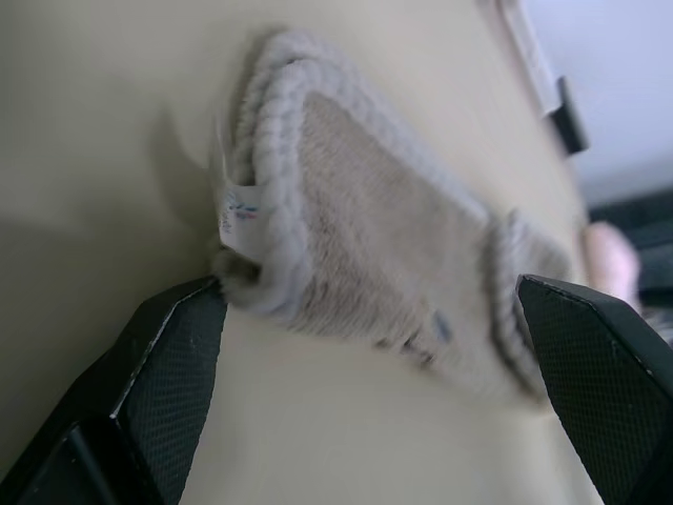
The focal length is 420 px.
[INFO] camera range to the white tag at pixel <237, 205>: 9 cm
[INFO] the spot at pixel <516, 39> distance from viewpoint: 59 cm
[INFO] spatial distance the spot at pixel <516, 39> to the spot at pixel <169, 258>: 66 cm
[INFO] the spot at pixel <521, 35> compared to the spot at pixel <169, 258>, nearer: the spot at pixel <169, 258>
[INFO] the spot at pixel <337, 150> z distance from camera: 13 cm
